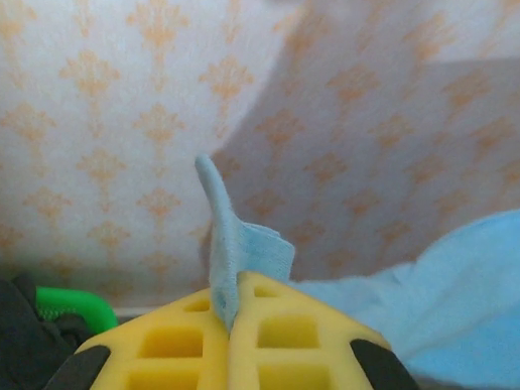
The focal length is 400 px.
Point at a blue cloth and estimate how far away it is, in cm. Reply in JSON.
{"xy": [229, 259], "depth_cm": 8.0}
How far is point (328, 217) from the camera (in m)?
0.57
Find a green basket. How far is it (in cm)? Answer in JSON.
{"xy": [54, 301], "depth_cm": 53.2}
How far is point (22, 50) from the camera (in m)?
0.38
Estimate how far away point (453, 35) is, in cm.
42.2
